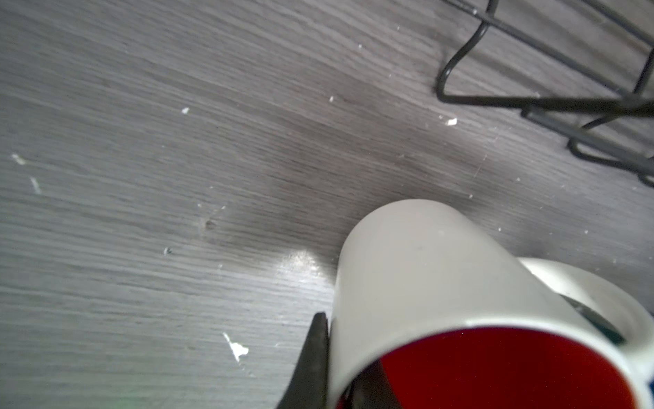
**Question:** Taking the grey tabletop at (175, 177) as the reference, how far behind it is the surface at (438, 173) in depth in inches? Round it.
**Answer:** 1 inch

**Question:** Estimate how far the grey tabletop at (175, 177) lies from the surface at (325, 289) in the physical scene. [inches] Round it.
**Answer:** 4 inches

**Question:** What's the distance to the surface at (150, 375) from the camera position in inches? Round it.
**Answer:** 5 inches

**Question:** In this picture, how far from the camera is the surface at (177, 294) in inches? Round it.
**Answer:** 5 inches

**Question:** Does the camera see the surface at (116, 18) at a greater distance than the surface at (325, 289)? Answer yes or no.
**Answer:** No

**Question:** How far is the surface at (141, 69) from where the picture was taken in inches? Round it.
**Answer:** 4 inches

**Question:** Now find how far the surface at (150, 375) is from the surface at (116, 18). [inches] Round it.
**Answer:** 7 inches

